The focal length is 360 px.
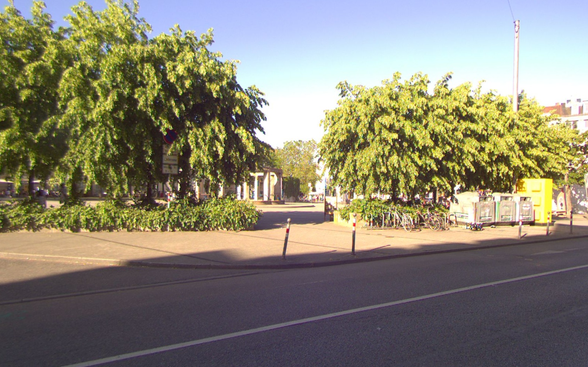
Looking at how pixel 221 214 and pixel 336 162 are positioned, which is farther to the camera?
pixel 336 162

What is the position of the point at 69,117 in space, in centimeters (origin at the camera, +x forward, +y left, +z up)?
(1249, 752, 212)

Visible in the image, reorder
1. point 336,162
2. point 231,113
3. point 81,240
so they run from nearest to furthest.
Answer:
1. point 81,240
2. point 231,113
3. point 336,162

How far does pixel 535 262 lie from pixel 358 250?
4143 mm

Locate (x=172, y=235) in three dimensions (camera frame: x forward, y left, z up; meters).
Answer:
(11.86, 3.90, -1.63)

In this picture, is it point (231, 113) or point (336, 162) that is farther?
point (336, 162)

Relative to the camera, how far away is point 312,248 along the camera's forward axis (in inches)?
395

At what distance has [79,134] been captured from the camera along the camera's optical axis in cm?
1194

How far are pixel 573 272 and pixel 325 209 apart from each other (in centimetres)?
1237

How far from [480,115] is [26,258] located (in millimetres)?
18536

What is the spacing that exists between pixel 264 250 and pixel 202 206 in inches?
223

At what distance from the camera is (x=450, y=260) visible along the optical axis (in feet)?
28.1

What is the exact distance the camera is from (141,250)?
9192mm

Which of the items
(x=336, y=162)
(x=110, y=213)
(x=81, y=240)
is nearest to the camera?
(x=81, y=240)

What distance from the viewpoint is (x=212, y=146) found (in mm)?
13281

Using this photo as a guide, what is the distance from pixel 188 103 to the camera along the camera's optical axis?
13.3m

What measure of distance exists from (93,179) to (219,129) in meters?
4.54

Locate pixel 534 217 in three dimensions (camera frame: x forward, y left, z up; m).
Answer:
(19.30, -12.97, -1.75)

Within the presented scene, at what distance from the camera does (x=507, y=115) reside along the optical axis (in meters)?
18.8

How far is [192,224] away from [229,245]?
4.46m

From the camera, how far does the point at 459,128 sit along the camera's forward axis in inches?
680

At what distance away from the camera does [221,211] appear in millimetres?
13925
